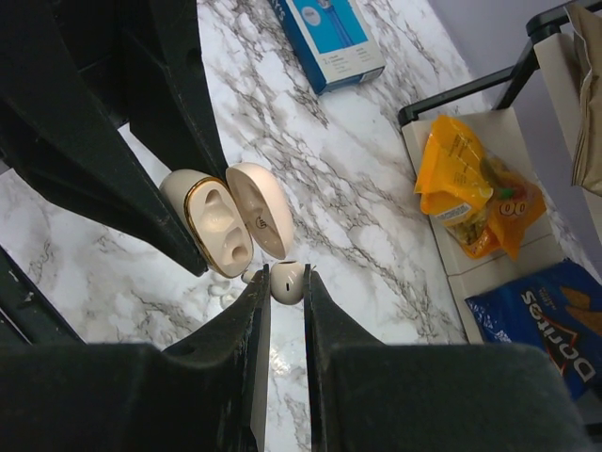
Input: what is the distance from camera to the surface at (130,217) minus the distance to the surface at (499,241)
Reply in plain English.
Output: Estimated -347 mm.
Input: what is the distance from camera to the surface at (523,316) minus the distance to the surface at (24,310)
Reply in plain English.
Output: Estimated 183 mm.
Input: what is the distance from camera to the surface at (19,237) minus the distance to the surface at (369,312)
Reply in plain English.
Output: Estimated -140 mm.
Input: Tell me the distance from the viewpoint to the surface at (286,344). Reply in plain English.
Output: Close to 431 mm.
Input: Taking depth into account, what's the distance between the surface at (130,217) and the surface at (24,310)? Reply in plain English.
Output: That's roughly 270 mm.
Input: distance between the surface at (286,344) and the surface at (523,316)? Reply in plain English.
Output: Roughly 345 mm in a straight line.
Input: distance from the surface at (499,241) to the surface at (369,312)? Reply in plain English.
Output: It's about 206 mm.
